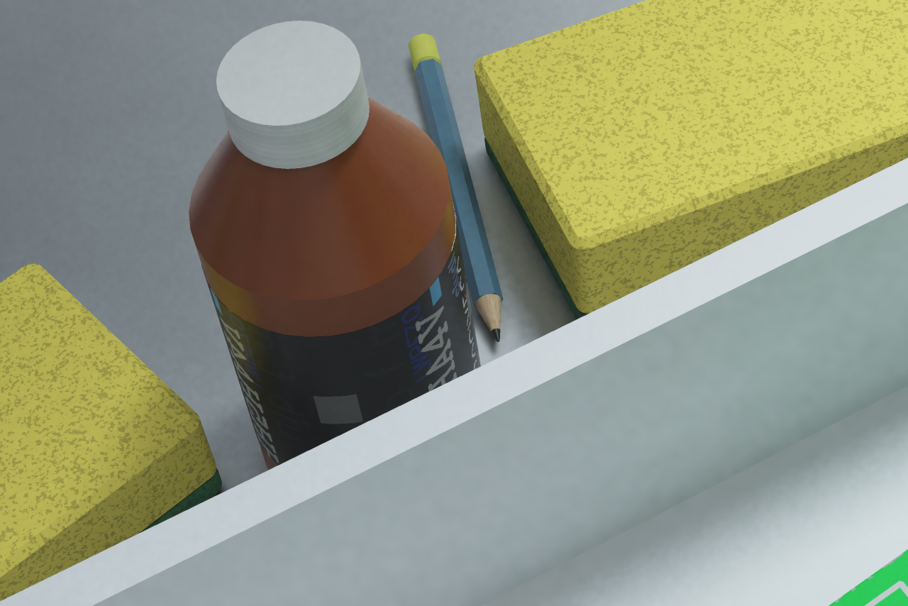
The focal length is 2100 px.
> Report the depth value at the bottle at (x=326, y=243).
44.0cm
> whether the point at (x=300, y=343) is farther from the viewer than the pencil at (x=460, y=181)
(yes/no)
No
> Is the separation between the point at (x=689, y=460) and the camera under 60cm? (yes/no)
Yes
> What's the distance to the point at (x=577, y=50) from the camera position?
55.6cm
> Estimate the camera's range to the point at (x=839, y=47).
54.6cm
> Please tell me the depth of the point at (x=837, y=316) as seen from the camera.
47.9cm
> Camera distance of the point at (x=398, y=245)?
44.5cm
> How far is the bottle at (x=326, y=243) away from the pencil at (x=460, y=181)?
13.5cm
